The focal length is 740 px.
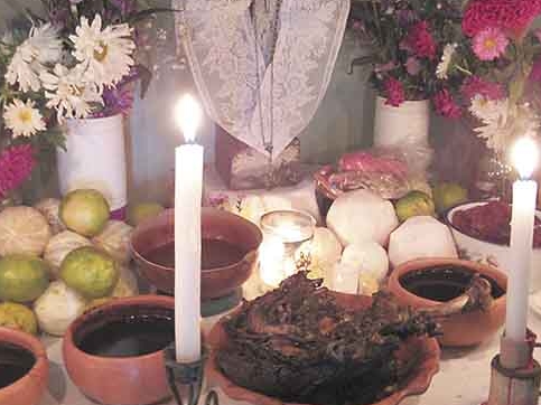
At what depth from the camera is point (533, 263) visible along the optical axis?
101 centimetres

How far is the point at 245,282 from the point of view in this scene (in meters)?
1.02

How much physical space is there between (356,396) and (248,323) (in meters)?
0.13

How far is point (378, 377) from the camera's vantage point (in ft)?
2.31

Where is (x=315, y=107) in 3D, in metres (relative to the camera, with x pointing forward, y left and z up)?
(1.18, -0.07, 0.15)

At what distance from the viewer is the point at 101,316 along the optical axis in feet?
2.76

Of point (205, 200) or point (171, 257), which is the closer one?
point (171, 257)

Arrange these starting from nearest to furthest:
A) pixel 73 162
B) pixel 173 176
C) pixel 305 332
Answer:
pixel 305 332 < pixel 73 162 < pixel 173 176

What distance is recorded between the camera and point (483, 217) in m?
1.07

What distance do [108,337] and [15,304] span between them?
0.16 m

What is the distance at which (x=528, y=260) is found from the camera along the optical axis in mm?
655

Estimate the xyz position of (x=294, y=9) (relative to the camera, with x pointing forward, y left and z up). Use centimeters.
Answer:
(116, -4, 30)

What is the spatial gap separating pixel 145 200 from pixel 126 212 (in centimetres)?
15

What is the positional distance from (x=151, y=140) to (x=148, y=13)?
25cm

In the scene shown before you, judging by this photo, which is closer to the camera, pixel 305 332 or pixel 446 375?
pixel 305 332

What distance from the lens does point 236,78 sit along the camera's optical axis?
115 centimetres

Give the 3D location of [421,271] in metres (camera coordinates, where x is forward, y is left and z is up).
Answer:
(0.95, -0.20, -0.09)

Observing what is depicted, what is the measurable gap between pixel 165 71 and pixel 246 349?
0.65 m

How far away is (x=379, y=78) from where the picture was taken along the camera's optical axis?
1.26 meters

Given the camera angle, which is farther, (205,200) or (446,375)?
(205,200)

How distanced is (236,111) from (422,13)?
0.36 meters

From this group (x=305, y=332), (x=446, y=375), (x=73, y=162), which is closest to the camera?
(x=305, y=332)

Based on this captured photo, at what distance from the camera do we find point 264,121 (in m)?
1.16
